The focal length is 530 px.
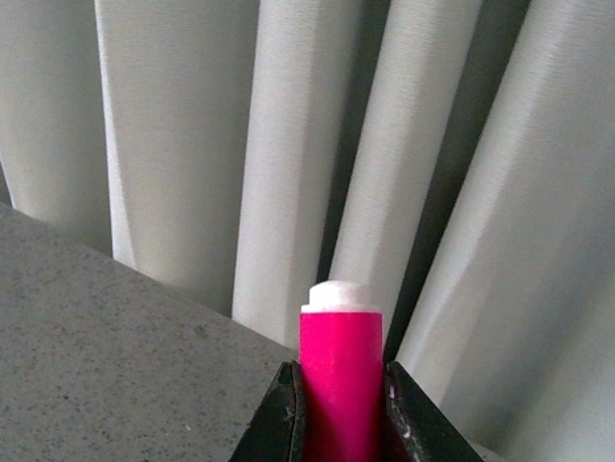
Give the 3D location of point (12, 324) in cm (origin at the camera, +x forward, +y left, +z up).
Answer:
(37.6, 21.9, -7.0)

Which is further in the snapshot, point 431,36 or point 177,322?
point 177,322

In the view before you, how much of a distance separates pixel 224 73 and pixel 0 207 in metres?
0.30

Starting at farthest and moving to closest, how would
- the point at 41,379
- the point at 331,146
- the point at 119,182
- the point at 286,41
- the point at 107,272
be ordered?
the point at 107,272
the point at 119,182
the point at 41,379
the point at 331,146
the point at 286,41

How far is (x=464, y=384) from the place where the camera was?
0.36 m

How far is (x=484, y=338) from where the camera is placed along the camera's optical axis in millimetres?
337

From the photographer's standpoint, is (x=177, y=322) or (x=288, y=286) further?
(x=177, y=322)

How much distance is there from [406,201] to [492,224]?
0.152 ft

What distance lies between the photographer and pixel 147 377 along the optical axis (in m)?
0.35

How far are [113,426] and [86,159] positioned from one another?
23.9 centimetres

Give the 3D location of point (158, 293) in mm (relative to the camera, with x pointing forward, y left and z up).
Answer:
(430, 124, -52)

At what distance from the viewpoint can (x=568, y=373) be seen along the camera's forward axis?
0.35m

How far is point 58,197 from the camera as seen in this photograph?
1.560 feet

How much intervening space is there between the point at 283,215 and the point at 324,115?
0.07 meters

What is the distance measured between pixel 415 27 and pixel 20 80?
0.33m

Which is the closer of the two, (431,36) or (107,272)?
(431,36)

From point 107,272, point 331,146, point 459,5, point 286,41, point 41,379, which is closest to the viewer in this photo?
point 459,5

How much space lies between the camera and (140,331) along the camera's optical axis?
391 millimetres

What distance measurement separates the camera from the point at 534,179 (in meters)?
0.26

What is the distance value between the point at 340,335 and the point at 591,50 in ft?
0.66

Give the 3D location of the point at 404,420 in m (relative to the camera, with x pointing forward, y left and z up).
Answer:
(0.079, -0.015, -0.029)

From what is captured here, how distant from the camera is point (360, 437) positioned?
0.08 metres

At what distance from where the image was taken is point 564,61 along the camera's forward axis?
8.74 inches
